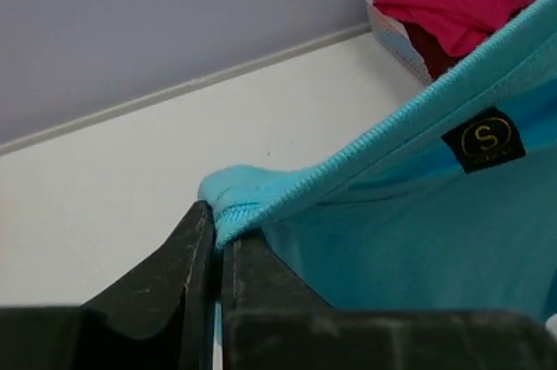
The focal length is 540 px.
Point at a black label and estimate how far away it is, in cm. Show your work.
Pixel: (484, 140)
Opposite edges: (457, 159), (515, 127)
Size in pixels = sqrt((515 - 457)^2 + (159 - 127)^2) = 66 px
Real size ≈ 1.5 cm
Depth = focal length * real size / size in pixels = 540 * 1.5 / 66 = 12.3 cm
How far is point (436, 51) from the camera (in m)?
0.779
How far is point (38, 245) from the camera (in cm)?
75.9
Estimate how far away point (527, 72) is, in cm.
13.1
